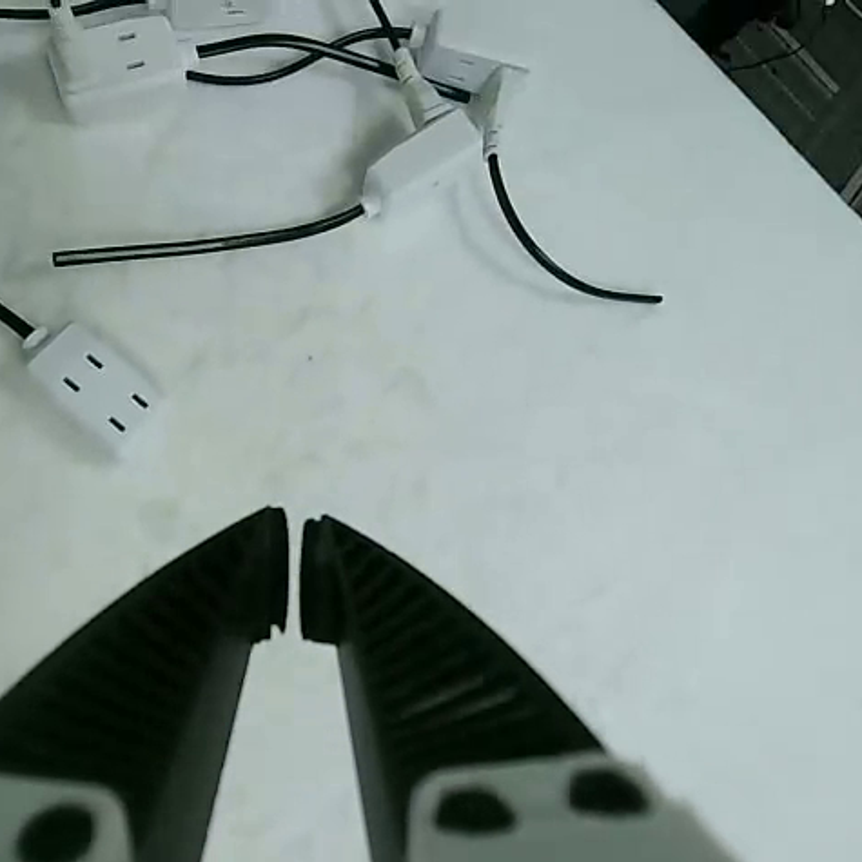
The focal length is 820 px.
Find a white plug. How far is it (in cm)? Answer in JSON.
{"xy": [95, 385], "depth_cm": 29.8}
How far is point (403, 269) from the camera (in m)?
0.363
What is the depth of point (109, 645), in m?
0.101
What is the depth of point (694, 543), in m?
0.381
